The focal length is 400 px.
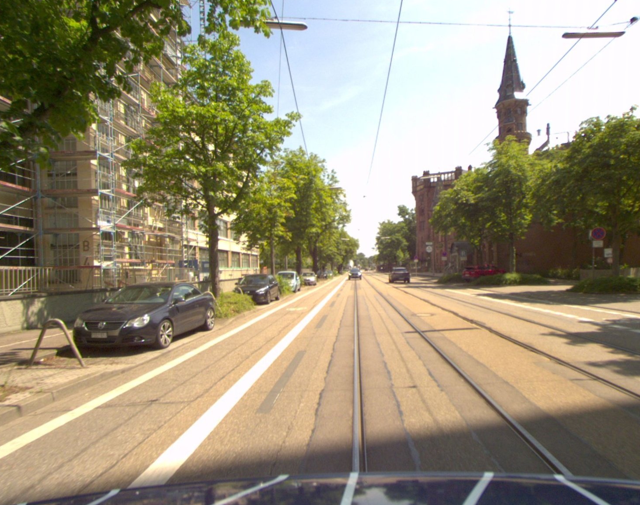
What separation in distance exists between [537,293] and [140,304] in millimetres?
18825

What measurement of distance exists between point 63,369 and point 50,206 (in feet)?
65.2

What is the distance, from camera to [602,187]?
1620 centimetres

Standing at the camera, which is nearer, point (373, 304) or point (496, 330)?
point (496, 330)

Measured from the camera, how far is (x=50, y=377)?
7.12m

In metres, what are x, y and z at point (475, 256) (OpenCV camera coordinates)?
(19.17, 0.52, 46.89)

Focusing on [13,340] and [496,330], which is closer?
[496,330]

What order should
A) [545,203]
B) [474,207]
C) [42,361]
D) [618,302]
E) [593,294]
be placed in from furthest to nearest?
[474,207], [545,203], [593,294], [618,302], [42,361]

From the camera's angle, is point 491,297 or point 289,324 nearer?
point 289,324

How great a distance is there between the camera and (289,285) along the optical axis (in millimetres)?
26408

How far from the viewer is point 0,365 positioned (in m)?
7.88

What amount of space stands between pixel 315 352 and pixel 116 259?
1910cm

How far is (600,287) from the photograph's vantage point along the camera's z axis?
56.7 feet

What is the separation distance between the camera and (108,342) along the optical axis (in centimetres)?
786

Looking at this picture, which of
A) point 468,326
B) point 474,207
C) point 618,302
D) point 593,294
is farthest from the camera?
point 474,207

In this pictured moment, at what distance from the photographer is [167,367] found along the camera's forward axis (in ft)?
25.4

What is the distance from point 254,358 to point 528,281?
26.2 meters

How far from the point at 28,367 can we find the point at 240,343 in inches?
155

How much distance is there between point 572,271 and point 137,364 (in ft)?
105

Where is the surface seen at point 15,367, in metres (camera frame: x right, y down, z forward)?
(-5.53, 2.14, 7.75)

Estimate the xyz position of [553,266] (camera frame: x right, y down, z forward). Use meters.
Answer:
(23.50, 1.44, 37.76)

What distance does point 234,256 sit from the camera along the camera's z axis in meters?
60.5

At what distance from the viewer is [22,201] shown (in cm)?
2328
